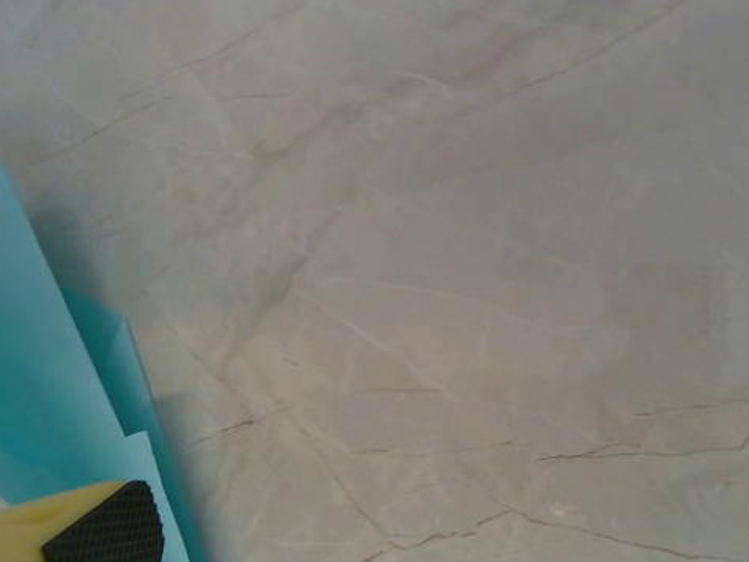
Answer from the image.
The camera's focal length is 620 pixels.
**Question:** What is the remaining forward travel for the fingers to reach the blue paper seen at 30,354? Round it.
**Answer:** About 4 inches.

**Question:** Horizontal alignment with the blue paper seen at 30,354 requires moving which way, left or right?
**Answer:** Left.

